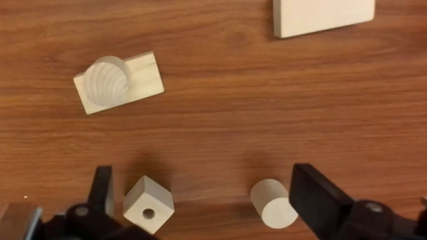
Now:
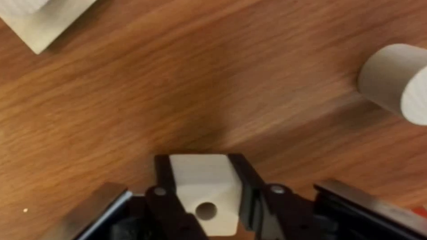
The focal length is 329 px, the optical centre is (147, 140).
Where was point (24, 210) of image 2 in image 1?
[25, 196]
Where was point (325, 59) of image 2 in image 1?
[237, 173]
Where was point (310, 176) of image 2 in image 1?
[209, 237]
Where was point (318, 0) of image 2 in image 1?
[242, 143]
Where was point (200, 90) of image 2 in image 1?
[166, 164]
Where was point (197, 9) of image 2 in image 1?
[181, 123]
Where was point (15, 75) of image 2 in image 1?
[64, 116]
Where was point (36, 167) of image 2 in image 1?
[47, 172]
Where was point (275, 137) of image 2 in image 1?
[198, 206]
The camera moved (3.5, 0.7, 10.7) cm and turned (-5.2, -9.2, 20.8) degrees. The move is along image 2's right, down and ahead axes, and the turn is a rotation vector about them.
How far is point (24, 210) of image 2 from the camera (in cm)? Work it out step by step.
Match in image 1: (25, 196)
Lens distortion: small
With the camera's turn undone = (25, 196) rotated by (5.2, 9.2, -20.8) degrees = (103, 193)
Parallax in x = 103 - 24 = 79 px
Pixels from centre = 103 - 147 = -44 px
Depth = (focal length * move right - pixels from centre * move ahead) / parallax = (329 * 3.5 - (-44) * 10.7) / 79 = (1151.5 - (-470.8)) / 79 = 1622.3 / 79 = 20.5 cm
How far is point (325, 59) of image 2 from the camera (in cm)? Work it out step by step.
Match in image 1: (237, 173)
Lens distortion: small
With the camera's turn undone = (237, 173) rotated by (5.2, 9.2, -20.8) degrees = (297, 99)
Parallax in y = 99 - 59 = 40 px
Pixels from centre = 99 - 140 = -41 px
Depth = (focal length * move down - pixels from centre * move ahead) / parallax = (329 * 0.7 - (-41) * 10.7) / 40 = (230.3 - (-438.7)) / 40 = 669 / 40 = 16.7 cm
